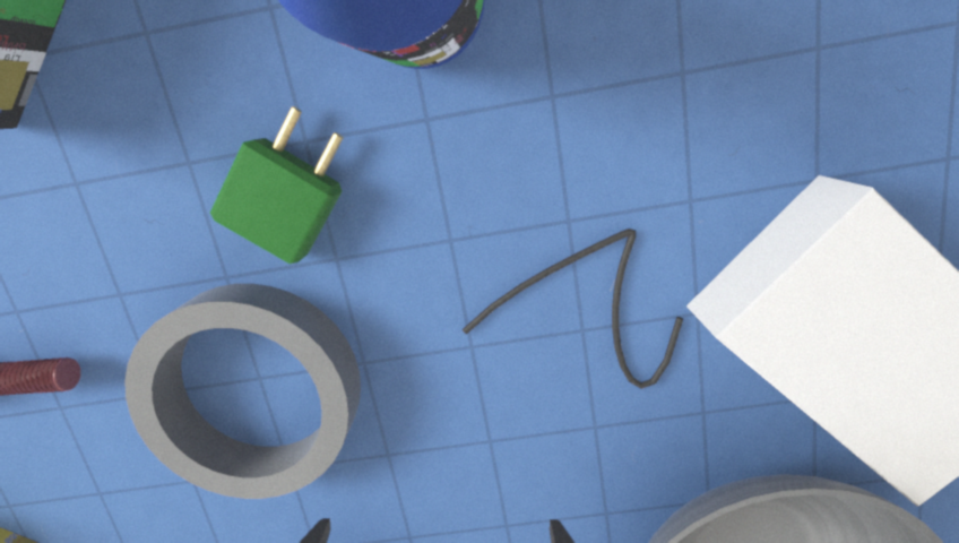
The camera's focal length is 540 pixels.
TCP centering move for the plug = left 69 mm, up 82 mm
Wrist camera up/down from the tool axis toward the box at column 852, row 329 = up
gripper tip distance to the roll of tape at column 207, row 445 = 161 mm
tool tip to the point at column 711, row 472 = 176 mm
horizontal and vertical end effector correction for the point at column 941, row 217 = right 209 mm, up 71 mm
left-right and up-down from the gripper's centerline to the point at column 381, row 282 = left 33 mm, up 40 mm
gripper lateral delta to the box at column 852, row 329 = right 156 mm
